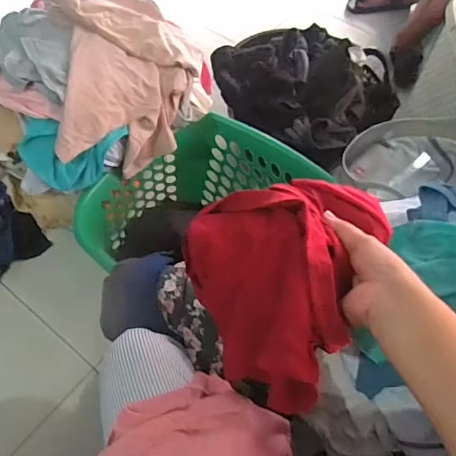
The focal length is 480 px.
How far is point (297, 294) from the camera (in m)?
0.443
